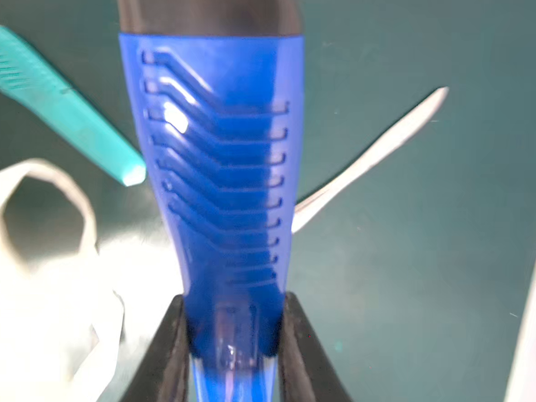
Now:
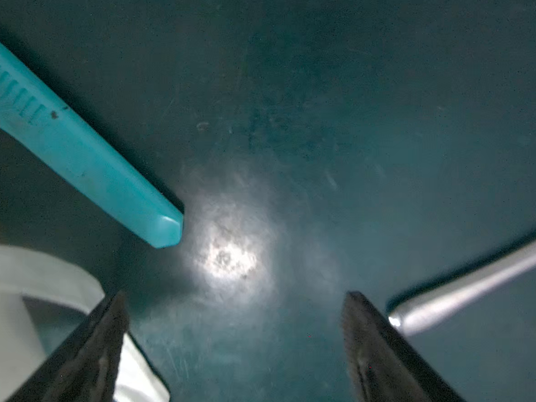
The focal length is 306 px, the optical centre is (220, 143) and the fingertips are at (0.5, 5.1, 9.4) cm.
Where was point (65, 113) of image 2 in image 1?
[69, 91]
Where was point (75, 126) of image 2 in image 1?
[75, 100]
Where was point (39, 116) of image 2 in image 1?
[52, 92]
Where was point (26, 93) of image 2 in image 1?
[45, 77]
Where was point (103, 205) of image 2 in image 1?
[93, 155]
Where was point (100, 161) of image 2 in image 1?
[92, 123]
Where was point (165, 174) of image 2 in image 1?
[133, 136]
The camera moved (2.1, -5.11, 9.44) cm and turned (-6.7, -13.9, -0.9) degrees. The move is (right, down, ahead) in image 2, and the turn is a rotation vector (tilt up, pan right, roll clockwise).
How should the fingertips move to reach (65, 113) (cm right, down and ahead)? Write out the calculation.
Match in image 1: (69, 91)
Lens distortion: small
With the camera's turn undone = (69, 91) rotated by (6.7, 13.9, 0.9) degrees = (151, 57)
Shift in x = 151 − 65 = 86 px
Pixels from centre = 151 − 220 = -69 px
Depth = (focal length × move right − pixels from centre × move ahead) / shift = (306 × 2.1 − (-69) × 9.44) / 86 = (642.6 − (-651.36)) / 86 = 1293.96 / 86 = 15.0 cm
Right of the camera = (x − centre x) × depth / focal length = (65 − 220) × 15.0 / 306 = -7.6 cm
Down from the camera = (y − centre y) × depth / focal length = (113 − 143) × 15.0 / 306 = -1.5 cm
Offset = (right, down, depth) − fingertips = (-7.6, -1.5, 15.0) − (0.5, 5.1, 9.4) = (-8.1, -6.6, 5.6) cm
Would the fingertips close on that exact spot? no
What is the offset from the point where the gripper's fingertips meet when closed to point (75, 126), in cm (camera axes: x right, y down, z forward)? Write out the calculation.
Match in image 1: (75, 100)
Lens distortion: small
With the camera's turn undone = (75, 100) rotated by (6.7, 13.9, 0.9) degrees = (157, 66)
Shift in x = 157 − 75 = 82 px
Pixels from centre = 157 − 220 = -63 px
Depth = (focal length × move right − pixels from centre × move ahead) / shift = (306 × 2.1 − (-63) × 9.44) / 82 = (642.6 − (-594.72)) / 82 = 1237.32 / 82 = 15.1 cm
Right of the camera = (x − centre x) × depth / focal length = (75 − 220) × 15.1 / 306 = -7.2 cm
Down from the camera = (y − centre y) × depth / focal length = (126 − 143) × 15.1 / 306 = -0.8 cm
Offset = (right, down, depth) − fingertips = (-7.2, -0.8, 15.1) − (0.5, 5.1, 9.4) = (-7.7, -5.9, 5.7) cm
Would the fingertips close on that exact spot? no
